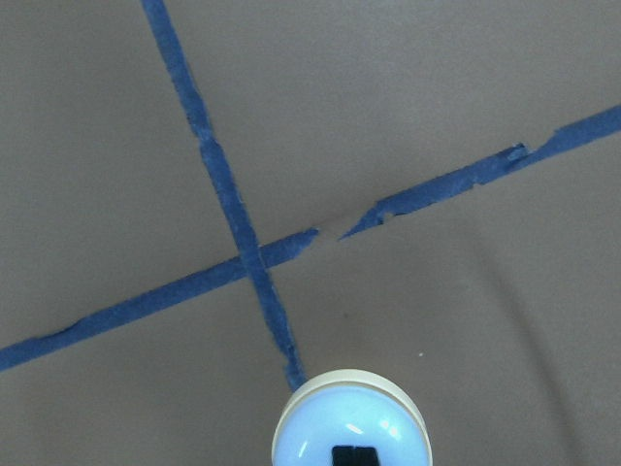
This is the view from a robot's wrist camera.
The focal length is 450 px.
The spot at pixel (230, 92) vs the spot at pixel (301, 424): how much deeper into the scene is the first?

0.038 m

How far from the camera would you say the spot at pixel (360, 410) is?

0.164 m

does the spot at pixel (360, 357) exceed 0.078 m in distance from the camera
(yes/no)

Yes

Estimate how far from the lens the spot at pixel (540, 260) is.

0.186 m

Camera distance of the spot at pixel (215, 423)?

0.199 m

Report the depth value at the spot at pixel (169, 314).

0.203 m

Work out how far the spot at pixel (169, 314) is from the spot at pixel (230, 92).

0.104 m

